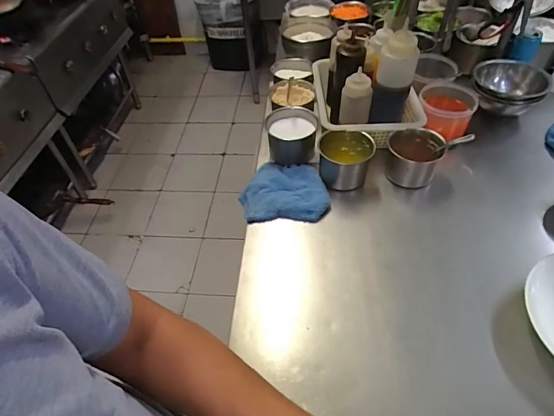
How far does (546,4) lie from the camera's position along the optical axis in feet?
3.50

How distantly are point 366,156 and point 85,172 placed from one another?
5.889 feet

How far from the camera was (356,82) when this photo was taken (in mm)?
809

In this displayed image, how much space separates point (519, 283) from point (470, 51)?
73.0cm

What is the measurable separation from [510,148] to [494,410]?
60.2 cm

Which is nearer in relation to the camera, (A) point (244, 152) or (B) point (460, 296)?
(B) point (460, 296)

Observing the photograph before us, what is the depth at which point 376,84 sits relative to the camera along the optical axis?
2.632ft

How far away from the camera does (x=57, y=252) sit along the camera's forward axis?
0.30 m

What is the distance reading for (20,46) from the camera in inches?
62.95

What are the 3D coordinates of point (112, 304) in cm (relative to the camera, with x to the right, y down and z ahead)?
(-15.3, 8.9, 34.3)

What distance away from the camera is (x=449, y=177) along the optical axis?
0.82 m

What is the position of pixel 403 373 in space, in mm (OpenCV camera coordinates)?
(188, 245, 550)

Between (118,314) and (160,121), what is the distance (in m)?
2.36

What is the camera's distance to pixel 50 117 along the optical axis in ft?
5.38

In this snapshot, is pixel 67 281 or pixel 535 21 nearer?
pixel 67 281

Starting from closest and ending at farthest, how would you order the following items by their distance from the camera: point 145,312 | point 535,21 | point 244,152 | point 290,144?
point 145,312 < point 290,144 < point 535,21 < point 244,152

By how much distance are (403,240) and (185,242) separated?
4.429ft

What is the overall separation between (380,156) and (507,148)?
306 millimetres

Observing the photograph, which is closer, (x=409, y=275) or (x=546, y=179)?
(x=409, y=275)

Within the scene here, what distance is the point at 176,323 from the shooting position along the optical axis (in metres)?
0.41

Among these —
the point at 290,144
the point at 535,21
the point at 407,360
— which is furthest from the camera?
the point at 535,21

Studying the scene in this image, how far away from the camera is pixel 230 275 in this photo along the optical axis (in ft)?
5.67

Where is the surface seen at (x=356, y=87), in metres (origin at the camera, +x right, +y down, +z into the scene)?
(0.173, -0.264, 0.809)
